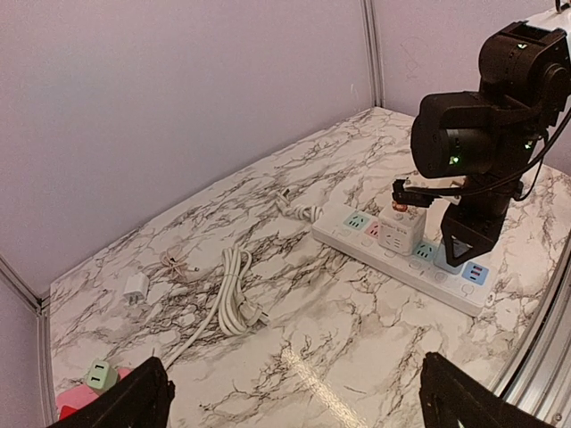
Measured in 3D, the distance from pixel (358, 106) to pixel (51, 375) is 108.8 centimetres.
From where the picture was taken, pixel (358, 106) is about 93.8 centimetres away.
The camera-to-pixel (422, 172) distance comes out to 24.8 centimetres.
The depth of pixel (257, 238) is 55.2 centimetres.
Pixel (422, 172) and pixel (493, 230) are 11.2 centimetres apart.
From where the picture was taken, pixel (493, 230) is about 26.8 centimetres away.
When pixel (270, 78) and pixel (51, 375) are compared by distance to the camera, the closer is pixel (51, 375).
